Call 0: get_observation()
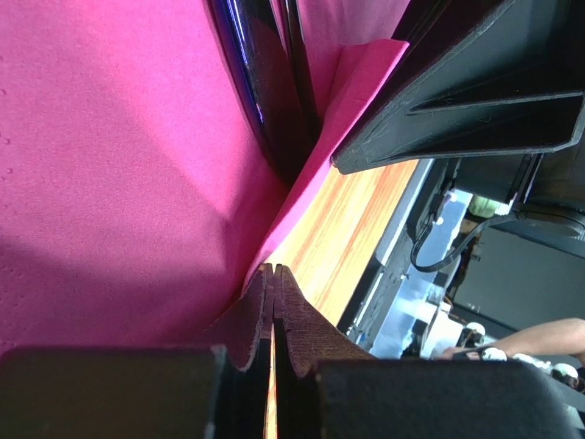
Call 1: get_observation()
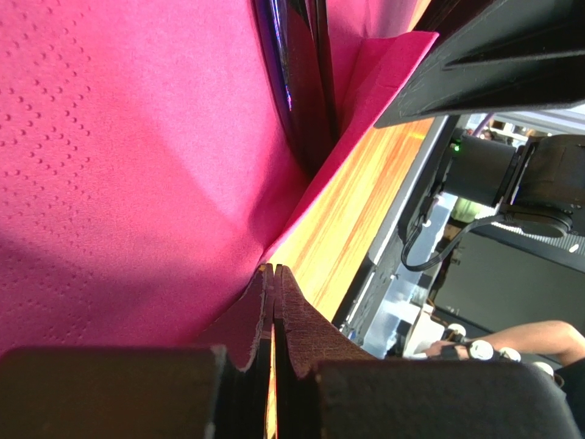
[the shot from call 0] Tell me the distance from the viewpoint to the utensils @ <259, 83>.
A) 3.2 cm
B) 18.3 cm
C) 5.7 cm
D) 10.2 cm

D

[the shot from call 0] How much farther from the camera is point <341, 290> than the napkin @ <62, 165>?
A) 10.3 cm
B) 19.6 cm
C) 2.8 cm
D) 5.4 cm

B

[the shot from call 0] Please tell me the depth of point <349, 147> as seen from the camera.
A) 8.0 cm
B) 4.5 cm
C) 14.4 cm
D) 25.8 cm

C

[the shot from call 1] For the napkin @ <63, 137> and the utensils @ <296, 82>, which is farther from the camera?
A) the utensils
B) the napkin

A

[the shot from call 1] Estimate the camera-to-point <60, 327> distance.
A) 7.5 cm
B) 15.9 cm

A

